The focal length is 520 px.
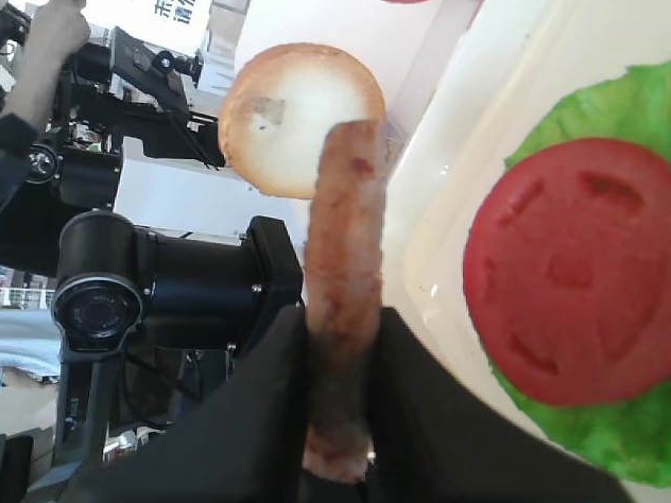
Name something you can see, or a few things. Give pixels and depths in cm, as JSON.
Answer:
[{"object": "tomato slice", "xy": [575, 272], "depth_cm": 15.7}, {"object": "brown meat patty", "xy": [342, 240], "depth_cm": 10.2}]

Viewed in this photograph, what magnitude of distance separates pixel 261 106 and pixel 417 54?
3.45 inches

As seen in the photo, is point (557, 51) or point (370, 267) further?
point (557, 51)

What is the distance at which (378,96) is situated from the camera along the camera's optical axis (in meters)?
0.302

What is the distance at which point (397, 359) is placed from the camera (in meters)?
0.092

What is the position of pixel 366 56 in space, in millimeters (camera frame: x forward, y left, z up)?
(377, -23, 143)

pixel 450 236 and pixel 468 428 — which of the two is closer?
pixel 468 428

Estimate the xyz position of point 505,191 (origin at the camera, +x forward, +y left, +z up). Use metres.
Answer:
(0.184, -0.061, 0.021)

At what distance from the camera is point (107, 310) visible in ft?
1.295

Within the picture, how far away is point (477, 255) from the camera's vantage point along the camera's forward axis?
0.634ft

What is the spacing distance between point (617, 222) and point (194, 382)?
44.4cm

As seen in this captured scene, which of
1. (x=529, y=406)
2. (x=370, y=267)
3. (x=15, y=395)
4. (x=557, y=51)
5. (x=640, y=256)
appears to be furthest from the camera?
(x=15, y=395)

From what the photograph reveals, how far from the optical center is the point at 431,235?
27.3cm

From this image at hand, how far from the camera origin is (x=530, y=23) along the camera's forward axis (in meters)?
0.223

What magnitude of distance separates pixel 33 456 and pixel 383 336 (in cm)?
56.7

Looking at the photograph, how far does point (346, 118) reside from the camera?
0.301m

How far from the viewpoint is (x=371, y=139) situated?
0.114 metres
